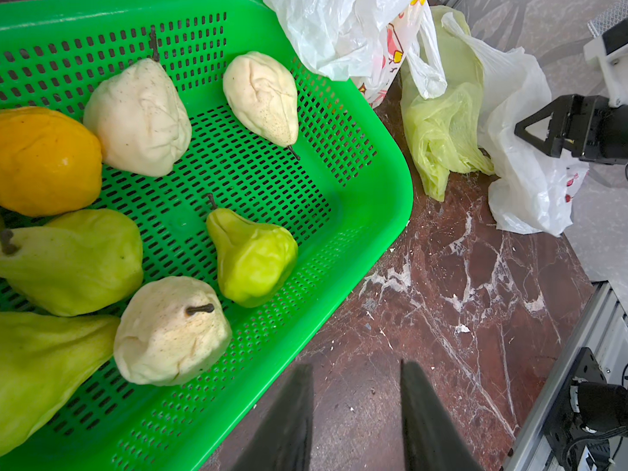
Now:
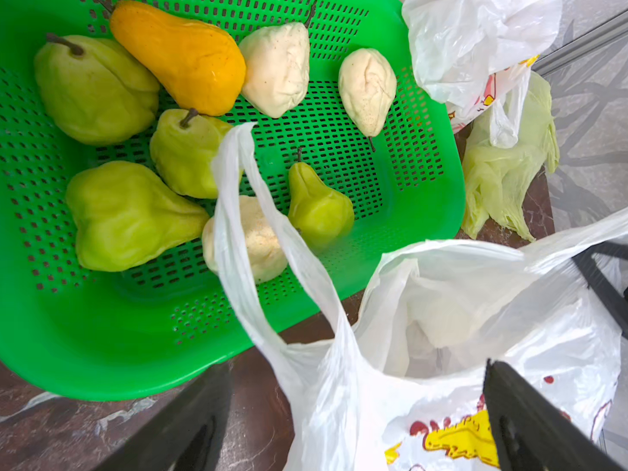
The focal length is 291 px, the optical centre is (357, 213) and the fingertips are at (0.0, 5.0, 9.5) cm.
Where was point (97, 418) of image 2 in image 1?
out of view
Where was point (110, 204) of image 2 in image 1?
out of view
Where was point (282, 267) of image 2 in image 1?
[223, 343]
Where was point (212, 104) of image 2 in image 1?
[66, 198]
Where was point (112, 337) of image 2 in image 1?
out of view
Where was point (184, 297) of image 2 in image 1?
[126, 424]
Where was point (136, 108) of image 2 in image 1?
out of view
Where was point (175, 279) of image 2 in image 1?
[112, 407]
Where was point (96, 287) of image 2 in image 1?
[7, 469]
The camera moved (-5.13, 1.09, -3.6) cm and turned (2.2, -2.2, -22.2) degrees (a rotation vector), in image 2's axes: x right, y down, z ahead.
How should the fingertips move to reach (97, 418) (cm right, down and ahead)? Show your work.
Same point in image 1: out of view, so can't triangulate
Depth by eye ≈ 21.5 cm
Right of the camera ≈ -19.3 cm
Down from the camera ≈ 14.3 cm
From the fingertips = (right, down, depth) - fingertips = (-19.3, 14.3, 21.5) - (0.0, 5.0, 9.5) = (-19.3, 9.3, 12.0) cm
Between the fingers? no
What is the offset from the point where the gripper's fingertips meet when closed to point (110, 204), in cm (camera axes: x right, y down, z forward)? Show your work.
Same point in image 1: out of view, so can't triangulate
Depth by eye ≈ 18.0 cm
Right of the camera = (x - centre x) * depth / focal length = (110 - 357) * 18.0 / 291 = -15.3 cm
Down from the camera = (y - centre y) * depth / focal length = (204 - 213) * 18.0 / 291 = -0.6 cm
From the fingertips = (right, down, depth) - fingertips = (-15.3, -0.6, 18.0) - (0.0, 5.0, 9.5) = (-15.3, -5.6, 8.5) cm
Between the fingers? no
